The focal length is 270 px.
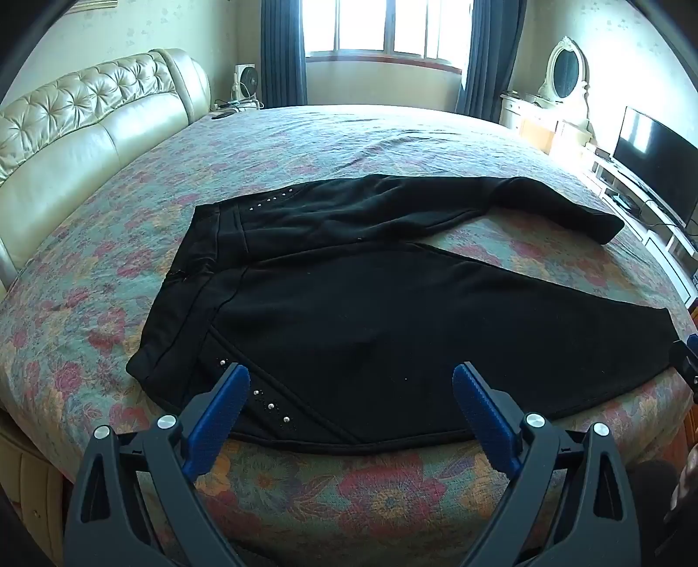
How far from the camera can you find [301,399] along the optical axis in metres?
0.18

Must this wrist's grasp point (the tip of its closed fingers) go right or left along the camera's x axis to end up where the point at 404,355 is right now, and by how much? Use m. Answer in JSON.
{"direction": "right", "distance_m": 0.043}

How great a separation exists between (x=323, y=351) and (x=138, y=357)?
0.18 metres

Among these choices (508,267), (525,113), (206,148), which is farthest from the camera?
(525,113)

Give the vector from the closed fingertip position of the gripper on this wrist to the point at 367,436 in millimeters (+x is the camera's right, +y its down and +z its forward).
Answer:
(12, 63, 32)

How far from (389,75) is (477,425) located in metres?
3.42

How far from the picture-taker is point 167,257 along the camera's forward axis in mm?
294

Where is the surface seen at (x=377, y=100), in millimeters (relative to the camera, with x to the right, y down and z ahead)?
(315, -2256, 2542)

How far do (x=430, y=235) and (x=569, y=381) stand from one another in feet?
0.79

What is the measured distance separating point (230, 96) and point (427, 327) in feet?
9.52

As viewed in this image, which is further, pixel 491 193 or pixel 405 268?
pixel 491 193

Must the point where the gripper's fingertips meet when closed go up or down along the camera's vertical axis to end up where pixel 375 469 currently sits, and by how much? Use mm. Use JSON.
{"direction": "down", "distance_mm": 80}

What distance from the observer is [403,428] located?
0.545 ft

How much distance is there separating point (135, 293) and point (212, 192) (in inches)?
10.12

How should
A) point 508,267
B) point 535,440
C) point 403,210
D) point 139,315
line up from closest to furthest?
point 535,440, point 139,315, point 508,267, point 403,210

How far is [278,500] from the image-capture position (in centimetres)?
13.0

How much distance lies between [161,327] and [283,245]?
0.17 meters

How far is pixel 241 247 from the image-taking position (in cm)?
30.0

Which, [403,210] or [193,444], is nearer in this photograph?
[193,444]

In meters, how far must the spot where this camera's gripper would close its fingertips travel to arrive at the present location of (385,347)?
0.09

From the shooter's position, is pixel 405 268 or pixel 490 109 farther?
pixel 490 109

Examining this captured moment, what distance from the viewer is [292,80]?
2218 mm

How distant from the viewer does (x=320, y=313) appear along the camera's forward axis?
23.7cm

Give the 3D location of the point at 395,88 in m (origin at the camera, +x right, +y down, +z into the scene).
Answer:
(0.528, -2.378, 2.432)

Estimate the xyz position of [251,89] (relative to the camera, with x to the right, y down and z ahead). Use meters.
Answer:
(-1.017, -2.072, 2.005)

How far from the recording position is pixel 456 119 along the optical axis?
3.648 feet

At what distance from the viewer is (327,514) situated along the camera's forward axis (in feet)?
0.41
